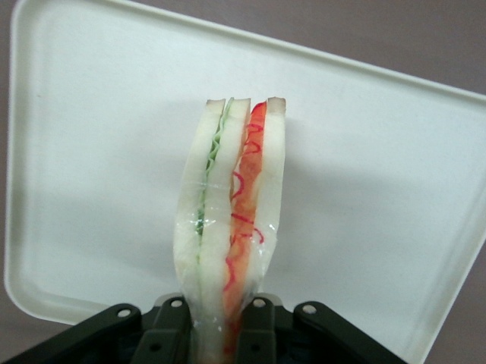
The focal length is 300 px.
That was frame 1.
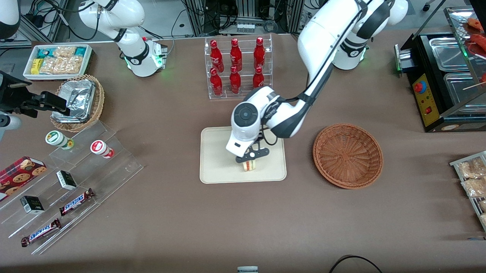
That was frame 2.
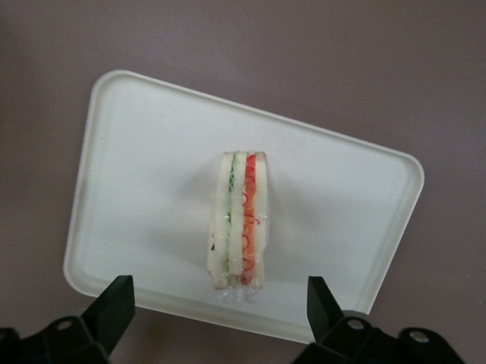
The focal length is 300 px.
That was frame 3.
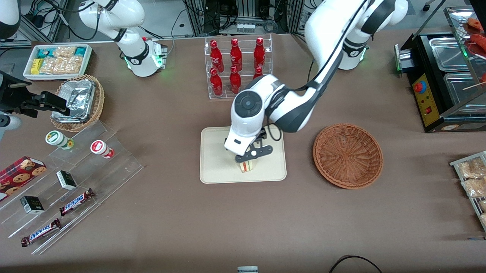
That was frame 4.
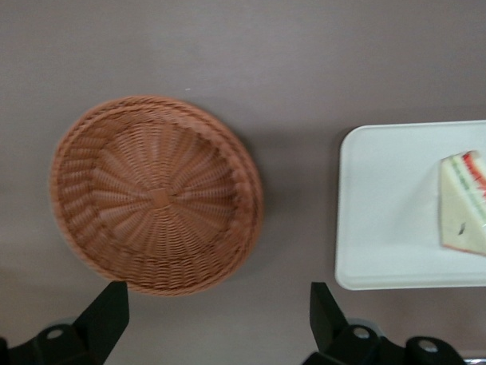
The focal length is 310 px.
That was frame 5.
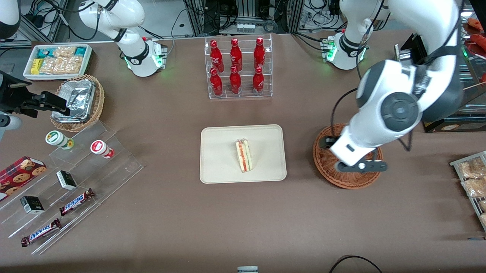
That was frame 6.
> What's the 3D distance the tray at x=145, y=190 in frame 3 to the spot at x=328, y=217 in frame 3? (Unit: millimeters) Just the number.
217
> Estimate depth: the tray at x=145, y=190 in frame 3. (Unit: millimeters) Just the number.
337
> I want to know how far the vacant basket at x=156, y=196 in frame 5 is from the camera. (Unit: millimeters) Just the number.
463
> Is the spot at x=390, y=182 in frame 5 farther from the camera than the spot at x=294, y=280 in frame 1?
yes
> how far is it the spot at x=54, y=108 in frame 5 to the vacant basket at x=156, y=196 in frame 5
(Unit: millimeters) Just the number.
191
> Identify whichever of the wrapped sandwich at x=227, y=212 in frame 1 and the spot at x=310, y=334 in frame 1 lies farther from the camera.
wrapped sandwich at x=227, y=212 in frame 1
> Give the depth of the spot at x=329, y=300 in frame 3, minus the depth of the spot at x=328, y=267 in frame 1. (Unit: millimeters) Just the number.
-136
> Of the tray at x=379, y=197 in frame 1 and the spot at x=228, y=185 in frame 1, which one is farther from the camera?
tray at x=379, y=197 in frame 1
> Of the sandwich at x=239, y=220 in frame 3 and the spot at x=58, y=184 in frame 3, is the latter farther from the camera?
yes
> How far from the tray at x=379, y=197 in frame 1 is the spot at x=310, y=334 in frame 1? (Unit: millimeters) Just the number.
171
